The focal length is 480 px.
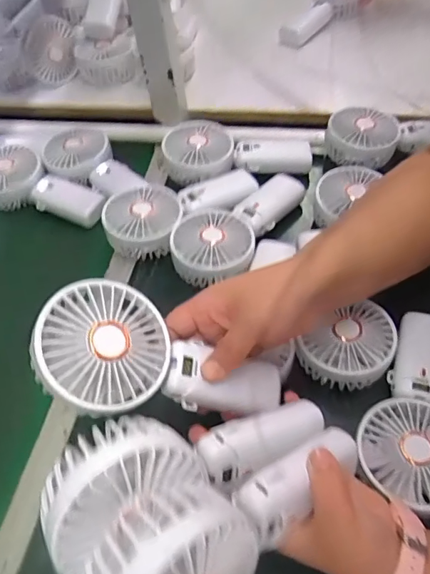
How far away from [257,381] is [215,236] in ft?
0.63

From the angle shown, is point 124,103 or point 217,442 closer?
point 217,442

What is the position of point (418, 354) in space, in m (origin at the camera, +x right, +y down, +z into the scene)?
(0.180, 0.059, 0.417)

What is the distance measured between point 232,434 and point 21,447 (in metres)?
0.36

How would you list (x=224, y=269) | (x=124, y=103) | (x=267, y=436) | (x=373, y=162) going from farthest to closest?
1. (x=124, y=103)
2. (x=373, y=162)
3. (x=224, y=269)
4. (x=267, y=436)

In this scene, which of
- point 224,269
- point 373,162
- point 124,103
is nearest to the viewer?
point 224,269

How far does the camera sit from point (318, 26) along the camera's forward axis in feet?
2.45

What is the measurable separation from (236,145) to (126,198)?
15.9 centimetres

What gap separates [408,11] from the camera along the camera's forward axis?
2.674ft

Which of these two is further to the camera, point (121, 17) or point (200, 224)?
point (121, 17)

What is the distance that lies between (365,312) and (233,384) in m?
0.16

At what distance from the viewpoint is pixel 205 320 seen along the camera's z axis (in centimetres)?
36.0

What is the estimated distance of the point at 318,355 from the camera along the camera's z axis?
41.5cm

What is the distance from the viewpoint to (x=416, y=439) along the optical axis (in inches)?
14.18

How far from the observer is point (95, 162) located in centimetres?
62.6

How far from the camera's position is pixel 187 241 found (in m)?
0.51

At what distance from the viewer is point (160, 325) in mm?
338

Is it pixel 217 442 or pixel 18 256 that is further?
pixel 18 256

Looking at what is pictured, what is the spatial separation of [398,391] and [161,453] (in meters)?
0.24

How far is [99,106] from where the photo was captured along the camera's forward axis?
71.3 centimetres

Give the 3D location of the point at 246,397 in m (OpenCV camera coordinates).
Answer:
(0.023, 0.081, 0.350)

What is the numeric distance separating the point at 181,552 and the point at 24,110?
2.307 ft

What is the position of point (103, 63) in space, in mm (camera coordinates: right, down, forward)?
(-160, -319, 713)
